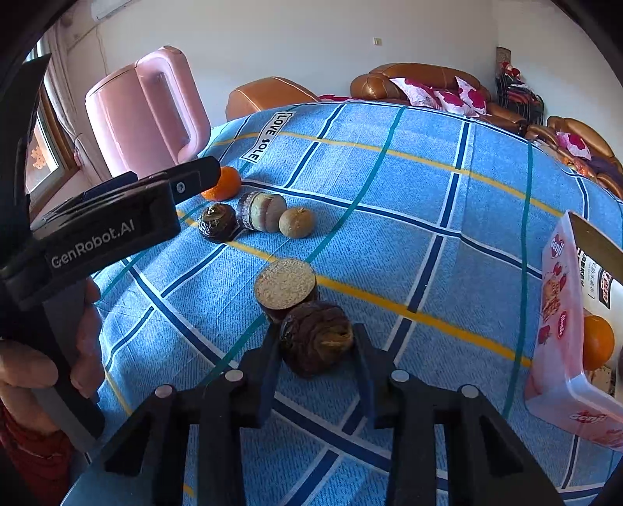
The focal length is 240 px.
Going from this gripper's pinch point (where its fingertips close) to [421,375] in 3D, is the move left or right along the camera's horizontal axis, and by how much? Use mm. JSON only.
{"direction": "right", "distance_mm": 54}

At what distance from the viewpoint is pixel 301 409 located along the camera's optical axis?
10.4 centimetres

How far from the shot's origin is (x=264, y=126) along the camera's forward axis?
289 mm

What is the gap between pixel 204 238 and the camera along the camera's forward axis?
206 millimetres

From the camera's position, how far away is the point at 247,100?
883 millimetres

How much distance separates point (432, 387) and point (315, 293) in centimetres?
7.3

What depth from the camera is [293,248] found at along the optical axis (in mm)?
183

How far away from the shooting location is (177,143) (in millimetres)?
252

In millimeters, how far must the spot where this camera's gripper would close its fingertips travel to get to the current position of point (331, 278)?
42

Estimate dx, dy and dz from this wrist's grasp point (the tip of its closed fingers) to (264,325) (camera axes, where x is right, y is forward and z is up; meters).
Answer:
(-0.031, 0.012, 0.002)

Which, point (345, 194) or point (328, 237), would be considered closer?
point (328, 237)

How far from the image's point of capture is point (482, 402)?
2.19 inches

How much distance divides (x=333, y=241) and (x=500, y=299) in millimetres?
130

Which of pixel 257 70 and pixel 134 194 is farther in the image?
pixel 257 70

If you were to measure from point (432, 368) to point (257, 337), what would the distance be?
0.100 meters

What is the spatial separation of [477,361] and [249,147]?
1.110 feet

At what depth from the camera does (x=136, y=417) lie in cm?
4.9

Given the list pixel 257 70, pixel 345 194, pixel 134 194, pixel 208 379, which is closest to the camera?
pixel 134 194

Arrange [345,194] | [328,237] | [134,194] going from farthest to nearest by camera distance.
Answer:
[345,194] → [328,237] → [134,194]

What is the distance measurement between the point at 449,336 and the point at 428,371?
0.025 m

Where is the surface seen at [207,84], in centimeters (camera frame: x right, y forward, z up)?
(-89.5, 141.4, 153.9)

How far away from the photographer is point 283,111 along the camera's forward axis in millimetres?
290

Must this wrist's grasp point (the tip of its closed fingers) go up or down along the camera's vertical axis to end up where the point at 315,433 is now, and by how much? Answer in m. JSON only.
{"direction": "down", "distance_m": 0.042}

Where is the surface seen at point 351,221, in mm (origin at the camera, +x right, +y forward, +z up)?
(30, 190, 38)

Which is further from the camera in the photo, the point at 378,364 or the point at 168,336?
the point at 168,336

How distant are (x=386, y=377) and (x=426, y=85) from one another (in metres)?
2.731

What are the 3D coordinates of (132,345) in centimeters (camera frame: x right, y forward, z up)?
(-13.7, 13.5, -5.8)
